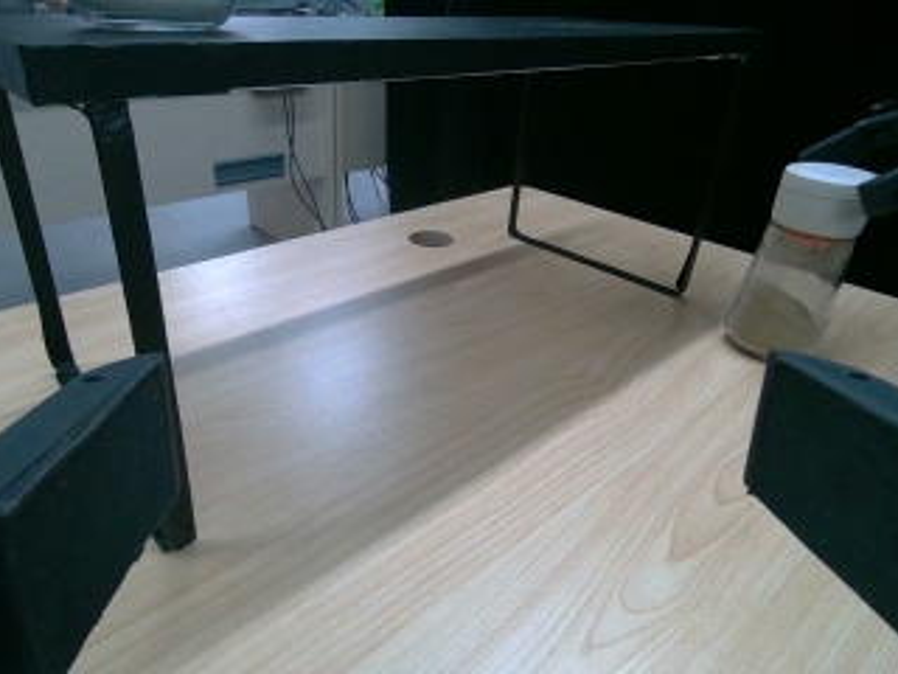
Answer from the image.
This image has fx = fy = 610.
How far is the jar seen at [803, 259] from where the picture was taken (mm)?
Maybe 523 millimetres.

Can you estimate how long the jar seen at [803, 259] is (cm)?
It comes to about 17.3 centimetres.

